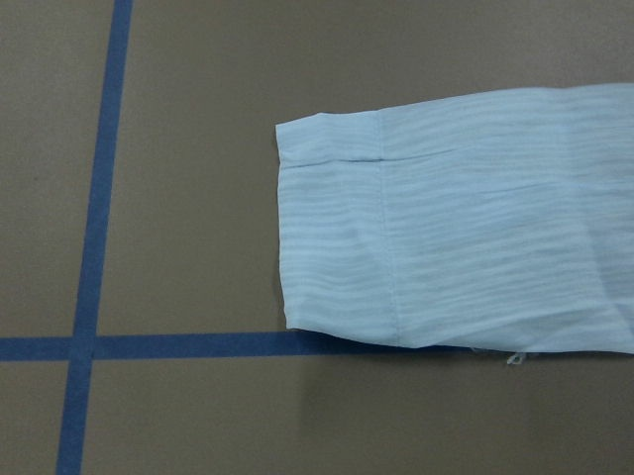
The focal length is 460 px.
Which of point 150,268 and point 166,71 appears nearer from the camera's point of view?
point 150,268

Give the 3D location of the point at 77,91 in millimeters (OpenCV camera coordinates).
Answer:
(-121, -75, 232)

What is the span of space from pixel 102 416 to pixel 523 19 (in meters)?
0.273

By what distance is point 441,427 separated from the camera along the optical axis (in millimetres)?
184

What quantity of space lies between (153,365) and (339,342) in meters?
0.079

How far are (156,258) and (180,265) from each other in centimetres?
1.2

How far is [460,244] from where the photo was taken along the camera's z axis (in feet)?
0.661

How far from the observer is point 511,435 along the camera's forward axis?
0.182 m

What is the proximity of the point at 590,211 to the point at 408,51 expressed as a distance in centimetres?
11.5

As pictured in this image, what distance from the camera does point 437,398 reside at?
18.7cm

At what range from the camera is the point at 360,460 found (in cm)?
18.2

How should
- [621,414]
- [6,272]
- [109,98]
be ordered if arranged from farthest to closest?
[109,98]
[6,272]
[621,414]

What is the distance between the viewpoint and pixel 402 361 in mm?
192

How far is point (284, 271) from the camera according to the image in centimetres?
20.1

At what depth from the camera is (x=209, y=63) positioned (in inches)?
9.22

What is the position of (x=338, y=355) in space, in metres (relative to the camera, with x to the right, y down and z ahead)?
(0.009, 0.048, 0.193)

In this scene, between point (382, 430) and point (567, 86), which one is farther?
point (567, 86)

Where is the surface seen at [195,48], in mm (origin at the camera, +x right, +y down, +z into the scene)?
(-63, -99, 237)

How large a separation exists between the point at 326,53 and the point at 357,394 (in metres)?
0.165

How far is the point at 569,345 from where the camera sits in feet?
0.622

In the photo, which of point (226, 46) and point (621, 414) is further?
point (226, 46)

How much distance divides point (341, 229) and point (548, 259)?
9.0 cm

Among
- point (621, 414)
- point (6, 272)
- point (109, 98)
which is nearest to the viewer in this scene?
point (621, 414)
